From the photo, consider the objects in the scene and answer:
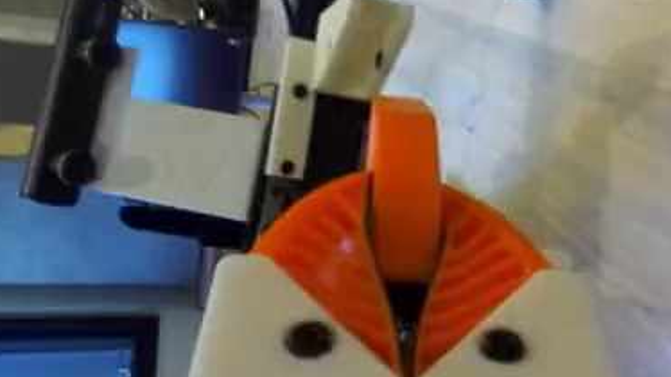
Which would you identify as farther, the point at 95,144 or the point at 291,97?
the point at 95,144

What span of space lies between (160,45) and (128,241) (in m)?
2.030

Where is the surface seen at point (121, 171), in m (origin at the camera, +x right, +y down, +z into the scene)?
(-0.115, -0.010, 0.368)

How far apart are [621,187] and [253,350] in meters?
0.287

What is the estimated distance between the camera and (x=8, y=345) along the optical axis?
135.76 inches

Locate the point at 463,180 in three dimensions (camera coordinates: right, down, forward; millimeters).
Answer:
(111, -7, 559)

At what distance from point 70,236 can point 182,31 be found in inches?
83.29

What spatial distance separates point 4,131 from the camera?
11.438 feet

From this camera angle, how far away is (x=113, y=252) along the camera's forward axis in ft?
11.586

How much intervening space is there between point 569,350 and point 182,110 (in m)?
0.285

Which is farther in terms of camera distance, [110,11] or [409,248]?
[110,11]

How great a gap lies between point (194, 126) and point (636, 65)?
0.247 metres

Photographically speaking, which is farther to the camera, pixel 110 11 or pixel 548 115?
pixel 548 115

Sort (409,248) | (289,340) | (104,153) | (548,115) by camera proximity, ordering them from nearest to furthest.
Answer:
(289,340) → (409,248) → (104,153) → (548,115)

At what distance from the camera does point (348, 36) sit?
0.304 meters

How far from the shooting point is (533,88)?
1.494ft

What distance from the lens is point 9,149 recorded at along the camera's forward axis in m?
3.338

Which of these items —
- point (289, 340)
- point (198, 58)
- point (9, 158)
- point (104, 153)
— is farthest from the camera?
point (9, 158)

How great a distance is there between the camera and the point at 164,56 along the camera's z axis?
5.642ft

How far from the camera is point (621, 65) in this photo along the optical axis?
36.2 cm

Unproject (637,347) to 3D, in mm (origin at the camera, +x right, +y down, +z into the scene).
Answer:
(161, 85, 340)

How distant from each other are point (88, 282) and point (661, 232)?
11.738ft

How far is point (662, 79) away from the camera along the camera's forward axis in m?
0.329
